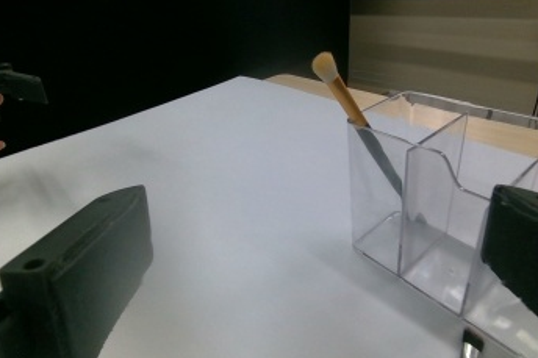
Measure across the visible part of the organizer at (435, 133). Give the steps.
Physical span: about 11.4 cm
Edge pixels: (452, 312), (495, 110)
Span in pixels = sqrt((495 - 452)^2 + (312 - 110)^2) = 207 px
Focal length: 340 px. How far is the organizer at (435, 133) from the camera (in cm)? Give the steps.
Distance = focal length * physical span / span in pixels = 340 * 11.4 / 207 = 18.7 cm
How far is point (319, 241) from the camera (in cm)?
25.6
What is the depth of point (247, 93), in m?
0.57
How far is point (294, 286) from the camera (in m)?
0.22
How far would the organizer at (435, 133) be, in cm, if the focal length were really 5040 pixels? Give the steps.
Distance = focal length * physical span / span in pixels = 5040 * 11.4 / 207 = 277.6 cm
